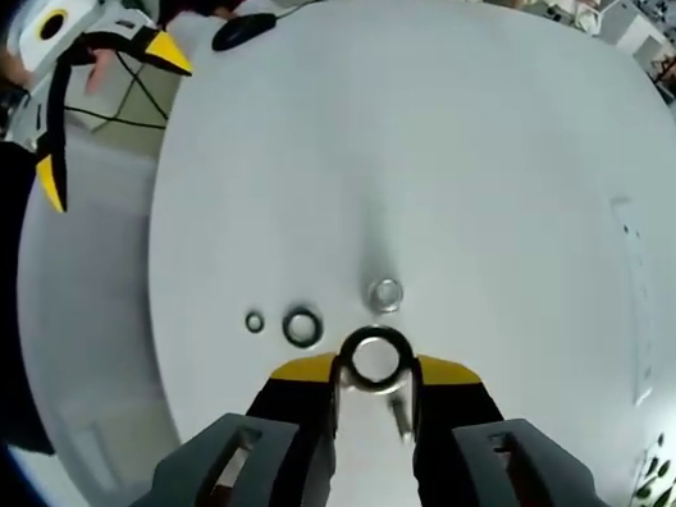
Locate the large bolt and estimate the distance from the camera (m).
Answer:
(386, 295), 0.158 m

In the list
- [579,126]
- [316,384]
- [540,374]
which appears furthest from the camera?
[579,126]

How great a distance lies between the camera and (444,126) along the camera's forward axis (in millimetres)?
247

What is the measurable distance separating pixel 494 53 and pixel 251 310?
0.46 m

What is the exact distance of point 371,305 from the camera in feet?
0.72

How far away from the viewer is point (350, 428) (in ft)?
0.66

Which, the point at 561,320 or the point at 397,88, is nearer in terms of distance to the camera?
the point at 561,320

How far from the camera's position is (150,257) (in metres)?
0.25

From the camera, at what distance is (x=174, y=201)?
263 millimetres

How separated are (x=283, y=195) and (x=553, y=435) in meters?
0.38

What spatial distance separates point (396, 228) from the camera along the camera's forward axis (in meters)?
0.23

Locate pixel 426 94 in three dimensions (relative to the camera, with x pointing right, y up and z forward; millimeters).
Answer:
(97, 180, 257)

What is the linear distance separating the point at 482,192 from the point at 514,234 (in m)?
0.05

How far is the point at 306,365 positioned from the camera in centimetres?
9.3

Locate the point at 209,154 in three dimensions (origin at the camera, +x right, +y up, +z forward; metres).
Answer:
(-0.148, 0.109, 0.269)

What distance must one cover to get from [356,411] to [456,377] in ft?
0.50

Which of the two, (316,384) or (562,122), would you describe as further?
(562,122)

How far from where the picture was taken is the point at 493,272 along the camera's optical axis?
0.702 feet

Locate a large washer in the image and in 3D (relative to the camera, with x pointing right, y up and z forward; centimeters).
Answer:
[375, 359], at (3.0, -8.8, 21.2)
